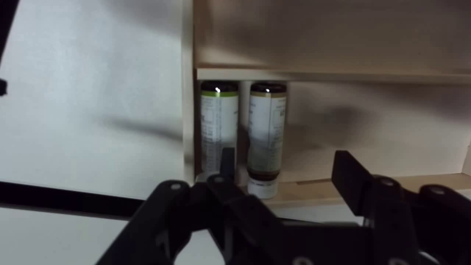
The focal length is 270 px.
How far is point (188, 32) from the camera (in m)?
0.159
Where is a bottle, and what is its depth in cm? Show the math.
Position in the image: (267, 110)
Endpoints: (249, 139), (282, 141)
Size in the image = √((282 − 249)² + (141 − 139)²) = 33 px
True size ≈ 2.2 cm
Depth = focal length × true size / size in the image = 270 × 2.2 / 33 = 18.0 cm
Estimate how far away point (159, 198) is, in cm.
10.6
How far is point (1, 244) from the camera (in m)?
0.184
